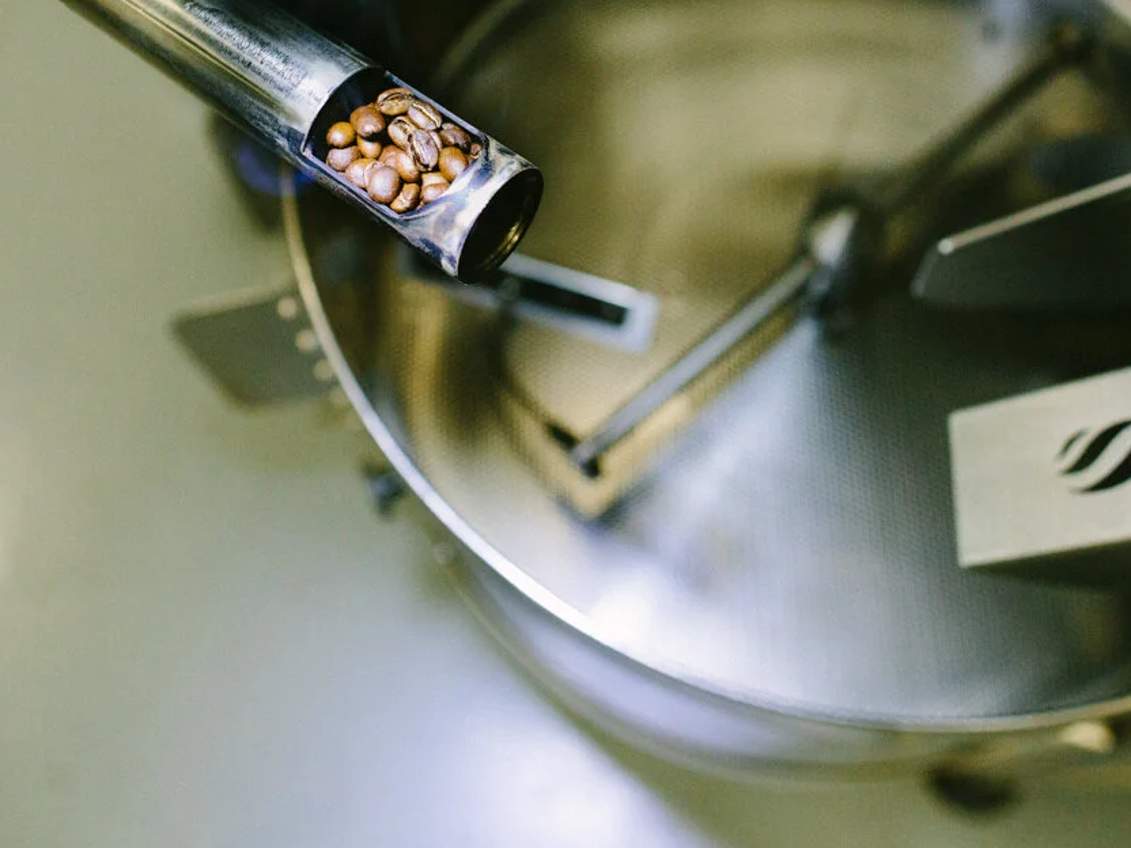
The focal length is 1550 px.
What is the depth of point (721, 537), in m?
0.787
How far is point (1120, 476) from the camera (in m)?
0.530
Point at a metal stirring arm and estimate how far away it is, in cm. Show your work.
Position in the image: (835, 254)
Endpoints: (582, 470), (1092, 40)
Size in pixels = sqrt((1092 - 582)**2 + (470 - 40)**2) = 667 px
Physical size ~ 35.1 cm
Distance = focal length * physical size / size in pixels = 1550 * 35.1 / 667 = 81.6 cm
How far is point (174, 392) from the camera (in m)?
0.858
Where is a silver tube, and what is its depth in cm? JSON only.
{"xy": [280, 78], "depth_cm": 39.6}
